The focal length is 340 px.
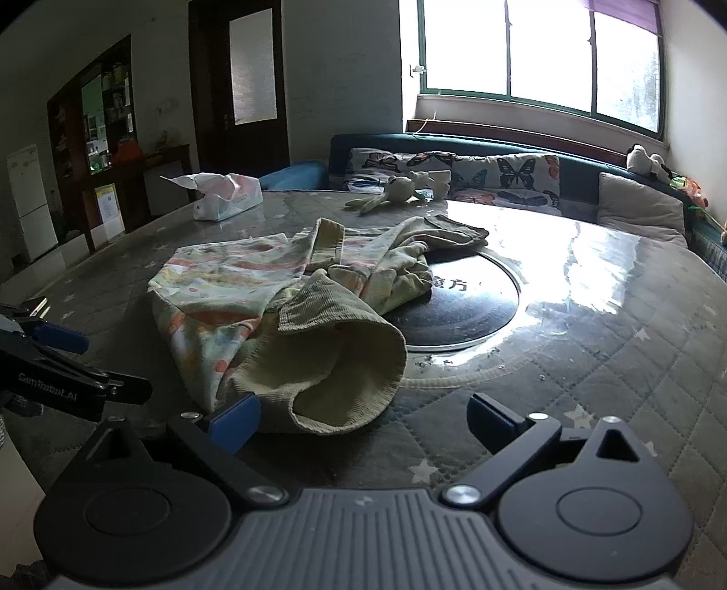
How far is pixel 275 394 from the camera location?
0.629 feet

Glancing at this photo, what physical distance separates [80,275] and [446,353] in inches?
22.57

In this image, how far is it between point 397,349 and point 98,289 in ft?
1.414

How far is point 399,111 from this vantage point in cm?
148.2

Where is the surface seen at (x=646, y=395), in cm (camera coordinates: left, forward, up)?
(-23.2, 19.9, -6.6)

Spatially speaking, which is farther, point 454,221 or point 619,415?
point 454,221

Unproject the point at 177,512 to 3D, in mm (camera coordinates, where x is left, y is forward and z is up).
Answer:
(33, 46, -35)

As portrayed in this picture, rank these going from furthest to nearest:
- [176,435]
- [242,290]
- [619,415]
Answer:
[242,290], [619,415], [176,435]

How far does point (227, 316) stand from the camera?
266mm

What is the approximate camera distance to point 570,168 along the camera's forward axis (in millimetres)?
1278

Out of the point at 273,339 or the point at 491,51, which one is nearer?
the point at 273,339

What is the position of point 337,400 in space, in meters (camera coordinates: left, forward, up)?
(0.017, 0.220, -0.057)

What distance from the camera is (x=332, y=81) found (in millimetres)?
1469

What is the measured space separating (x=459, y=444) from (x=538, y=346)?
0.125m

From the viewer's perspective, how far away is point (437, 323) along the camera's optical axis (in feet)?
0.952

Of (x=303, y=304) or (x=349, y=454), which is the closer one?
(x=349, y=454)

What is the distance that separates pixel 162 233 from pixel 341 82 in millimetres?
1438

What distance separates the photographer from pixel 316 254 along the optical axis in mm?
383

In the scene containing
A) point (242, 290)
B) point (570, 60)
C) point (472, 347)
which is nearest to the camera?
point (472, 347)

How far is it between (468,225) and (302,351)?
344mm

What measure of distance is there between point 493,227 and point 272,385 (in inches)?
16.67

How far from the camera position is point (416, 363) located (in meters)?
0.250

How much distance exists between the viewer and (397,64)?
1344 mm
